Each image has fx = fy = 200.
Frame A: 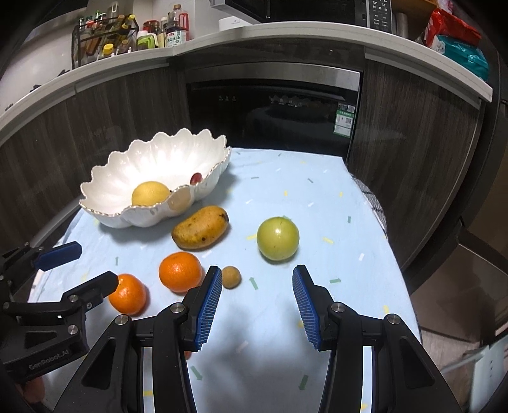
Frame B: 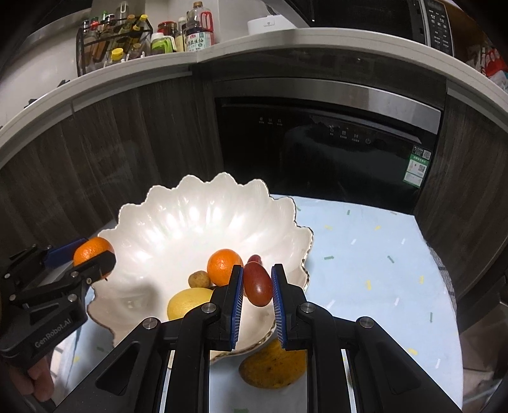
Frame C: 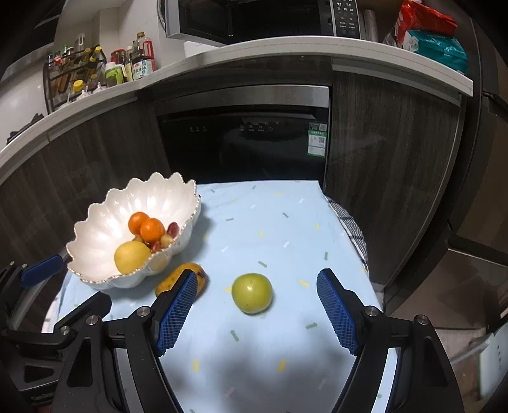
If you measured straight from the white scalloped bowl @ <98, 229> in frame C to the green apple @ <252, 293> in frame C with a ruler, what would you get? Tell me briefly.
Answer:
Roughly 35.8 cm.
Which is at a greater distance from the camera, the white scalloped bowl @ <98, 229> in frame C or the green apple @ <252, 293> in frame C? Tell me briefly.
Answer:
The white scalloped bowl, I'd say.
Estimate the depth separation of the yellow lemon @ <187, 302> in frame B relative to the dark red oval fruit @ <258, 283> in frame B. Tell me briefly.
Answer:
Close to 5.3 cm.
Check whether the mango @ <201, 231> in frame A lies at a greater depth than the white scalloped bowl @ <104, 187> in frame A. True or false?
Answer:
false
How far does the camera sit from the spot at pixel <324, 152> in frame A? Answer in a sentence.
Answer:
Its depth is about 48.4 cm.
